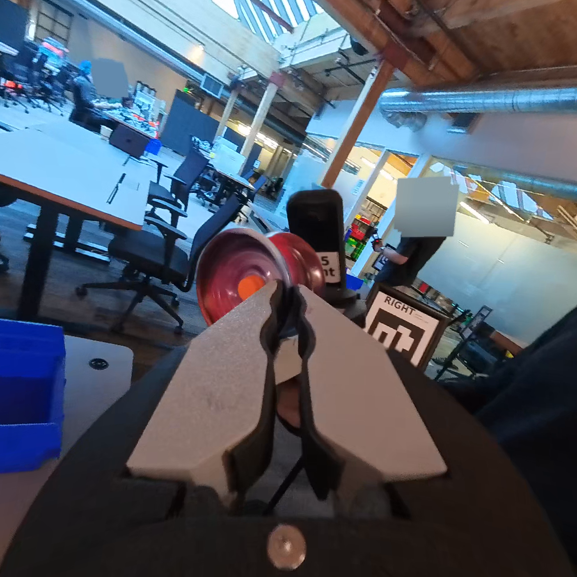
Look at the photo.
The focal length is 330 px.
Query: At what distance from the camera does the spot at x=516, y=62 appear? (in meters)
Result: It's roughly 3.966 m from the lens.
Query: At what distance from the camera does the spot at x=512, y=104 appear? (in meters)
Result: It's roughly 2.977 m from the lens.
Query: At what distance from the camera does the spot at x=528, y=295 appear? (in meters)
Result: It's roughly 3.224 m from the lens.
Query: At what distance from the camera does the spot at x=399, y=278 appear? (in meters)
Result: It's roughly 2.814 m from the lens.
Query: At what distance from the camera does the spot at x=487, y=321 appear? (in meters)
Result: It's roughly 3.480 m from the lens.
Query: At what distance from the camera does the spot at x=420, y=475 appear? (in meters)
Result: It's roughly 0.060 m from the lens.
